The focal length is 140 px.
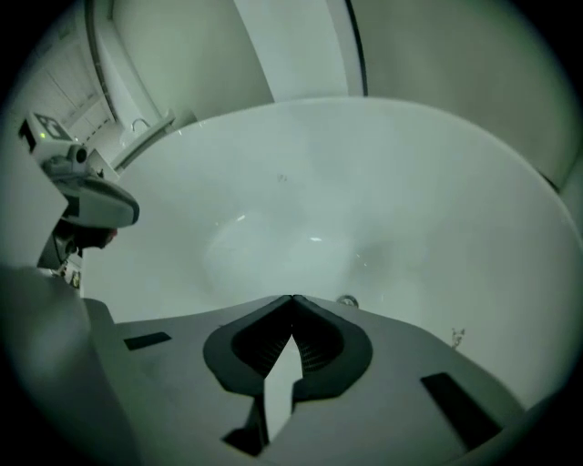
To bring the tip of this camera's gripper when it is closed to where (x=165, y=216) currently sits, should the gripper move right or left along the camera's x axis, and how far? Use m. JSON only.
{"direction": "left", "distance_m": 0.548}

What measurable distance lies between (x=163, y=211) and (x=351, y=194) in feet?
2.400

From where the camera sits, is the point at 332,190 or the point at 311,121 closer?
the point at 311,121

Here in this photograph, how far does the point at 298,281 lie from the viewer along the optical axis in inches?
18.52

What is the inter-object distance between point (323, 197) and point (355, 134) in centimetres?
20.1

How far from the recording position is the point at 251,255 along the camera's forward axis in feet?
1.783

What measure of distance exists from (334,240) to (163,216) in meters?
0.720

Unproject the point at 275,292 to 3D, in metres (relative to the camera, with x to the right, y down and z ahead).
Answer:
(-0.059, 0.232, 0.479)

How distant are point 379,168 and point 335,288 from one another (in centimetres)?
37.3

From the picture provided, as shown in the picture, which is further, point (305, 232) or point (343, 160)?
point (305, 232)

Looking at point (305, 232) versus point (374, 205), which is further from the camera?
point (305, 232)

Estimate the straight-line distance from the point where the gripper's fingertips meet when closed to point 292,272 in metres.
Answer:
0.394

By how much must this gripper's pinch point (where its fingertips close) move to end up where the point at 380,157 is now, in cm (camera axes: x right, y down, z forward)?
(18.7, -19.9, 12.5)

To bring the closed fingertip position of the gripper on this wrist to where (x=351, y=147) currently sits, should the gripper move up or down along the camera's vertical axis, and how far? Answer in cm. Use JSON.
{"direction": "up", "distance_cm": 22.3}

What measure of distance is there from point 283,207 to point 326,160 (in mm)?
241

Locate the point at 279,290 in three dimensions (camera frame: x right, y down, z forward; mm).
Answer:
(-45, 224, 478)

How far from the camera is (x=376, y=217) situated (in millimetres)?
333

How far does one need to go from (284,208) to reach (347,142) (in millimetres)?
314

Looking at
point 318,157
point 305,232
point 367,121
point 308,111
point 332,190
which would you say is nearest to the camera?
point 367,121

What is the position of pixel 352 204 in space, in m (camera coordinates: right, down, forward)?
(0.170, -0.071, 0.359)

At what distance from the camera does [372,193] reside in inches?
11.94

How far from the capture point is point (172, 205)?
18.98 inches

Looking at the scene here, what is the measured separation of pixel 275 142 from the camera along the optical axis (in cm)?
34.3

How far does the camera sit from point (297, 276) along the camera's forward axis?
1.570ft

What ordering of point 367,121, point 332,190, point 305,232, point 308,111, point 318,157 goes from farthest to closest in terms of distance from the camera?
point 305,232 > point 332,190 > point 318,157 > point 308,111 > point 367,121

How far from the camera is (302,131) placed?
279 millimetres

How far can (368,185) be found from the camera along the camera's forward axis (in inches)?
11.60
